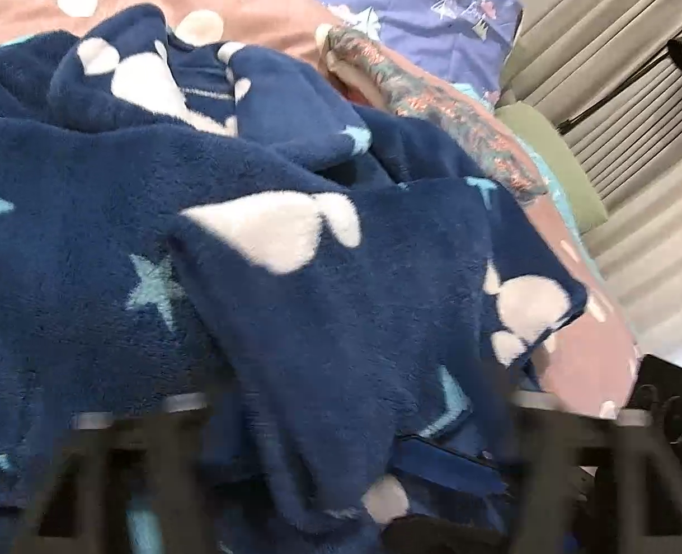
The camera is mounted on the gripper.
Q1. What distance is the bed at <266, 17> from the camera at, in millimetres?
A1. 374 millimetres or so.

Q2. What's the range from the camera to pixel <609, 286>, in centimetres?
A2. About 96.7 centimetres.

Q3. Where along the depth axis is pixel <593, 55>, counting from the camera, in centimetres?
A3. Approximately 87.7 centimetres.

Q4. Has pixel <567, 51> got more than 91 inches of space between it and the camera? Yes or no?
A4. no

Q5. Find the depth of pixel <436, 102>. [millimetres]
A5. It's roughly 289 millimetres from the lens.

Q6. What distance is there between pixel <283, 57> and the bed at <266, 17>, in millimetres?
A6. It comes to 270 millimetres.

